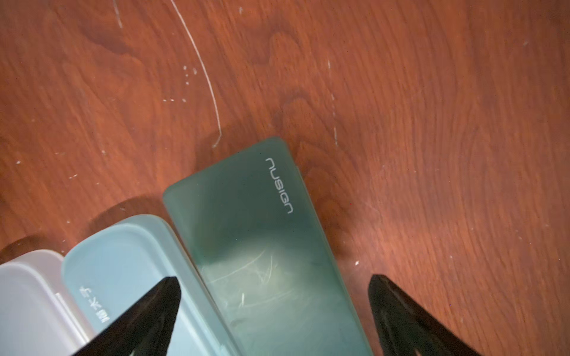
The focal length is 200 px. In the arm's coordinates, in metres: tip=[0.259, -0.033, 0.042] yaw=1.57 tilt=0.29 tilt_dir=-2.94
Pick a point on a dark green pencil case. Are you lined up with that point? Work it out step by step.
Dark green pencil case: pixel (261, 240)
Where the gripper would land: (280, 286)
Gap right in the picture: about -0.010 m
Gap up in the picture: about 0.023 m
Picture right, in the arm's axes = (cos(yaw), sin(yaw)) = (cos(1.57), sin(1.57)) = (0.001, 1.000)
Picture up, in the arm's axes = (-sin(yaw), cos(yaw)) = (-1.000, 0.001)
Move = gap right * picture right + gap up * picture up = -0.010 * (0.001, 1.000) + 0.023 * (-1.000, 0.001) = (-0.023, -0.010) m
Goal = tip + move = (0.259, -0.033) + (-0.023, -0.010) = (0.236, -0.043) m
Length of the move = sqrt((-0.023)^2 + (-0.010)^2) = 0.025 m
Lined up (within 0.02 m)? 0.025 >= 0.02, so no
